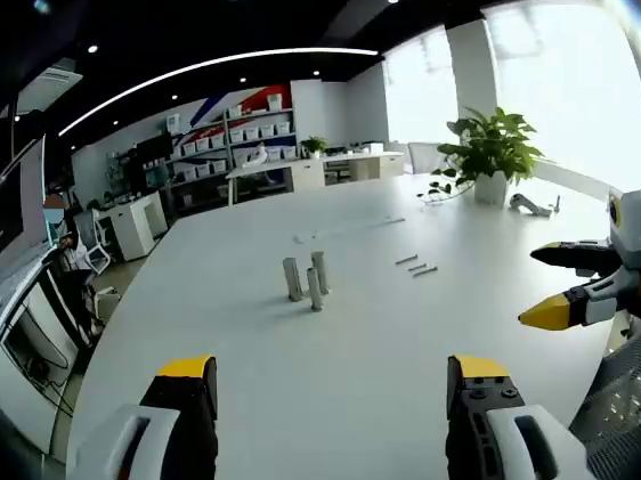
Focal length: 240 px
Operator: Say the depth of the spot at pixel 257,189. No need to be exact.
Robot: roughly 4.2 m
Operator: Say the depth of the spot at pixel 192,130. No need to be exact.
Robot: roughly 4.5 m
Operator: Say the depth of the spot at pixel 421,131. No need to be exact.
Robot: roughly 3.3 m
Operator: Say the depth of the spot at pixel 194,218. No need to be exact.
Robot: roughly 1.0 m
